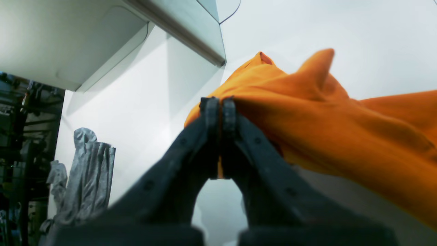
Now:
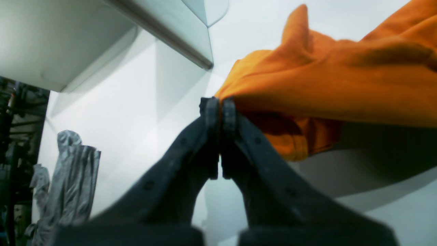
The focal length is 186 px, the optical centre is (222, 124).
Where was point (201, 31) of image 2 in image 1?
[214, 28]
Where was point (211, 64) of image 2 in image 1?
[224, 61]
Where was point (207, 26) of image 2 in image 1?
[219, 23]
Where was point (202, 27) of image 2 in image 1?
[215, 24]
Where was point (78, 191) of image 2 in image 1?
[95, 186]
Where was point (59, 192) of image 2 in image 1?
[77, 187]
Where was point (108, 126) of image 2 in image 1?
[122, 124]
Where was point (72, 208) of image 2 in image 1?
[90, 202]
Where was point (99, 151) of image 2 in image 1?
[114, 148]
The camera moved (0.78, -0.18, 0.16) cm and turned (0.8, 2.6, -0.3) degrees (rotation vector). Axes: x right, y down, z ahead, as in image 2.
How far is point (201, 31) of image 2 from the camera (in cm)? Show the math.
Match in image 1: (214, 28)
Lens distortion: small
Corrected for the turn = (214, 28) rotated by (-0.8, -2.6, 0.3) degrees = (206, 31)
Disparity in x = 206 - 201 = 5 px, too small to triangulate
Depth ≈ 34.2 cm
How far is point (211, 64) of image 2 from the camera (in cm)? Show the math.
Match in image 1: (224, 61)
Lens distortion: small
Corrected for the turn = (224, 61) rotated by (-0.8, -2.6, 0.3) degrees = (216, 64)
Disparity in x = 216 - 211 = 5 px, too small to triangulate
Depth ≈ 34.0 cm
